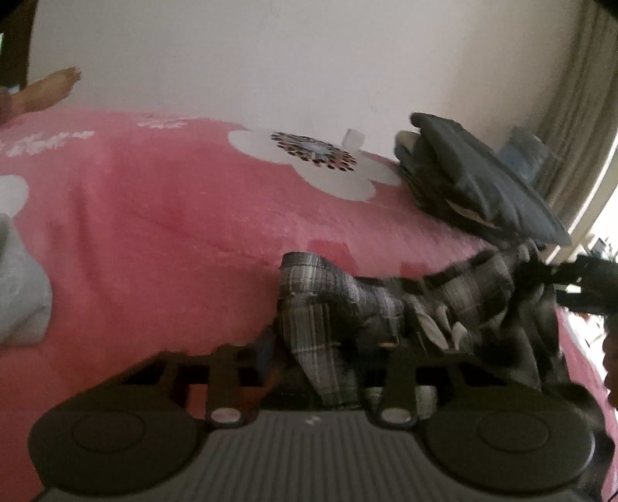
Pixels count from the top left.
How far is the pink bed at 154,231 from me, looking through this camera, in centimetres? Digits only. 21
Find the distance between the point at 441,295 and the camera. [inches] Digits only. 8
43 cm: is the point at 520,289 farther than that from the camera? Nope
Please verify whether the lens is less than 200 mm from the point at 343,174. Nope
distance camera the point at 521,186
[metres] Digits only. 0.35
